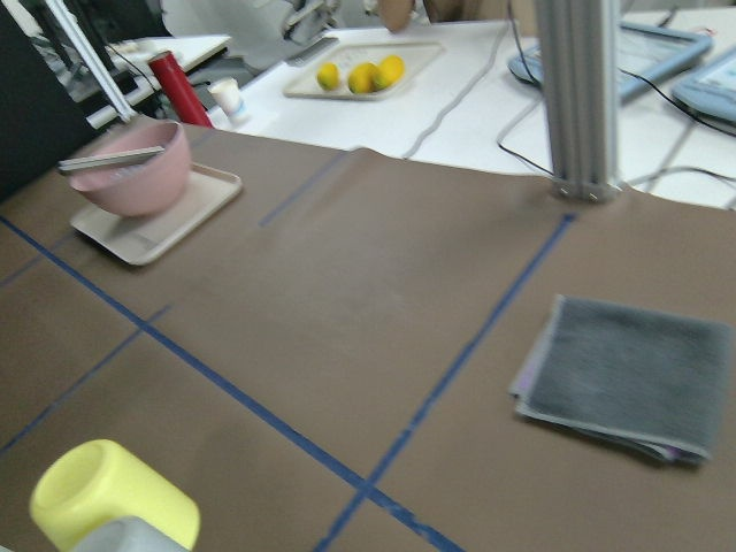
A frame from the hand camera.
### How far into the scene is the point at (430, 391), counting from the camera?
18.4 inches.

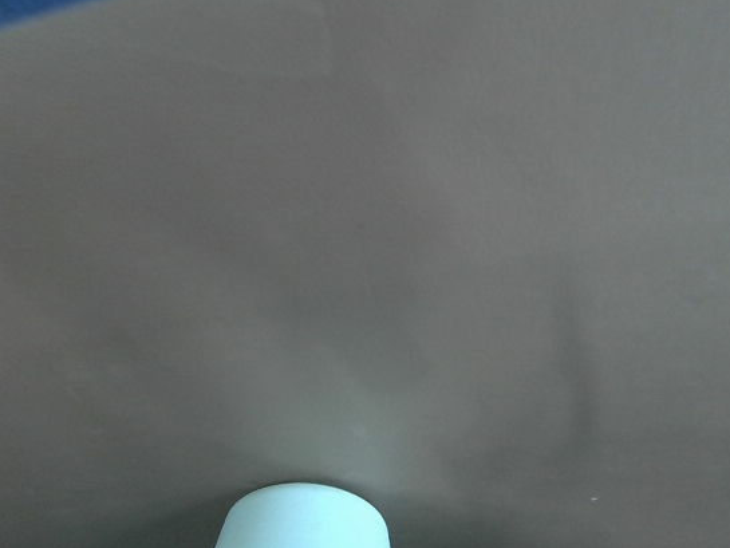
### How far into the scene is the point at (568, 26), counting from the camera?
4.3 inches.

